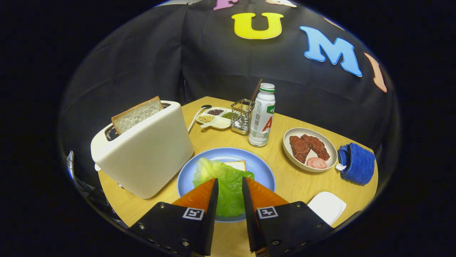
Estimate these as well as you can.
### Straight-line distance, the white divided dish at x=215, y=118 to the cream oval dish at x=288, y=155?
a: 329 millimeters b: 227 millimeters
a

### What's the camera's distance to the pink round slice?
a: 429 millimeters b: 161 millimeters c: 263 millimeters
c

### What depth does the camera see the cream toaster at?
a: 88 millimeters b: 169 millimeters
b

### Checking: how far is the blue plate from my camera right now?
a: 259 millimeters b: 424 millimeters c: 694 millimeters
a

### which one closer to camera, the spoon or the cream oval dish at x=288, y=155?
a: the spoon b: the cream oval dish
b

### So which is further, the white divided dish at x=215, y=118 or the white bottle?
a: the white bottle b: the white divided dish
b

